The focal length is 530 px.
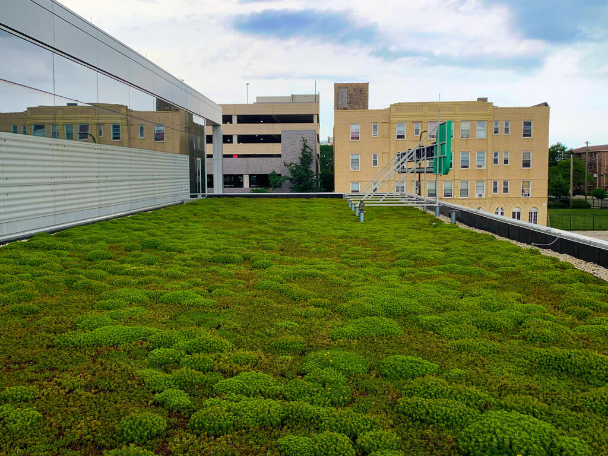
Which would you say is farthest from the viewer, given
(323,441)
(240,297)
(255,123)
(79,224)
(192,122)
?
(255,123)

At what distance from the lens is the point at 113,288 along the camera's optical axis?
8.32 metres

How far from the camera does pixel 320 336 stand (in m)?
6.20

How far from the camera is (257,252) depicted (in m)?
11.8

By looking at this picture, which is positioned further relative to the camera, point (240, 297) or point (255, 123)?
point (255, 123)

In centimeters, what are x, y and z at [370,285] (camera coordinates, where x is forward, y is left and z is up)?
(864, -108, -93)

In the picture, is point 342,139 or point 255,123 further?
point 255,123

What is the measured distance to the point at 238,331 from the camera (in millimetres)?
6371

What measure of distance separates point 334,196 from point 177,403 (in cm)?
3048

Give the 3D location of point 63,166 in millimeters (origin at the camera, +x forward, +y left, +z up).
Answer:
(15281, 6887, 1758)

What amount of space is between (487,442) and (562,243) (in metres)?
9.17

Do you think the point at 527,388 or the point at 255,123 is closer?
the point at 527,388

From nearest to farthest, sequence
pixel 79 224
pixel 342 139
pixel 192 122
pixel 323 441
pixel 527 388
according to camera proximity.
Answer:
pixel 323 441, pixel 527 388, pixel 79 224, pixel 192 122, pixel 342 139

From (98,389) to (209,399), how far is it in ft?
3.46

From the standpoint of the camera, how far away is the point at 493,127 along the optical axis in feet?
173

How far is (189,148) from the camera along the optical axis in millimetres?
28859

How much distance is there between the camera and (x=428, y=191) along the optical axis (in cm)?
5300

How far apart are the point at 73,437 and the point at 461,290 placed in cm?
612

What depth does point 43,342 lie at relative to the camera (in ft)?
19.2

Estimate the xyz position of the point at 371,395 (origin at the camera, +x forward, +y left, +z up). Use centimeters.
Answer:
(471, -59, -147)

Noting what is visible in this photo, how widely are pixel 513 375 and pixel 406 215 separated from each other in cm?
1643

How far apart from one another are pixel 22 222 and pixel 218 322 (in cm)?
893

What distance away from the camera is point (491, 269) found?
10.1 meters
